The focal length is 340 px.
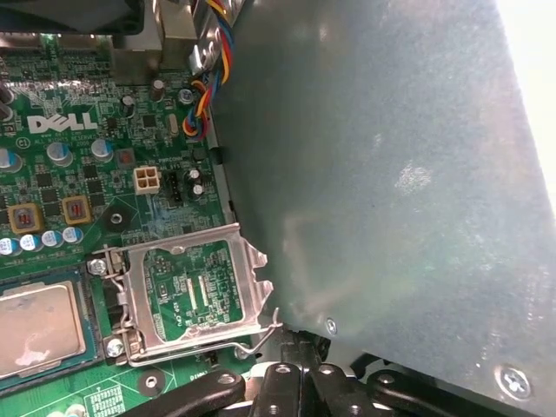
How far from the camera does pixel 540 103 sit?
0.176 feet

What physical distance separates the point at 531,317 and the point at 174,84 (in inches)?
6.74

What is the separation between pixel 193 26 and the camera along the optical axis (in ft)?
0.502

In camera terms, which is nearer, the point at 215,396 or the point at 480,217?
the point at 480,217

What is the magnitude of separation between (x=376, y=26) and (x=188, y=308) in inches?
5.46

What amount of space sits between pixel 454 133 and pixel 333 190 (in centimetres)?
4.3

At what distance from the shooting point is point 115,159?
15.7 cm

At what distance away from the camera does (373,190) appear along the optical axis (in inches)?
3.42

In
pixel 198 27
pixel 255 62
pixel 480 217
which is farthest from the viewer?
pixel 198 27

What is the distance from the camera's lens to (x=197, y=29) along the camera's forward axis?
158 millimetres

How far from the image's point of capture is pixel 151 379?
0.500 feet

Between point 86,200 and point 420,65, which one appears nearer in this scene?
point 420,65

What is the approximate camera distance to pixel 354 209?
95 mm

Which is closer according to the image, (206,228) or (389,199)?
(389,199)

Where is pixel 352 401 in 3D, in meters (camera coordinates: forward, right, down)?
(0.091, 0.020, 0.050)

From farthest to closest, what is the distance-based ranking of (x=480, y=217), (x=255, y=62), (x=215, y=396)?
(x=255, y=62), (x=215, y=396), (x=480, y=217)

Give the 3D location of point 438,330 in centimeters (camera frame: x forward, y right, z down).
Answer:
(7.6, 3.6, 2.6)

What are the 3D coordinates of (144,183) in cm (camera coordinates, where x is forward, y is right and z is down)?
(15.5, -6.0, -1.3)

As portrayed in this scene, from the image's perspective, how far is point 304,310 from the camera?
0.135m

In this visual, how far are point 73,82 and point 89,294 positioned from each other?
3.74 inches

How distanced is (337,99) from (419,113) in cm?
2.8

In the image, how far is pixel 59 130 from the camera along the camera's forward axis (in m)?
0.149

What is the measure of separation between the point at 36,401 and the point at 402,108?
167 mm
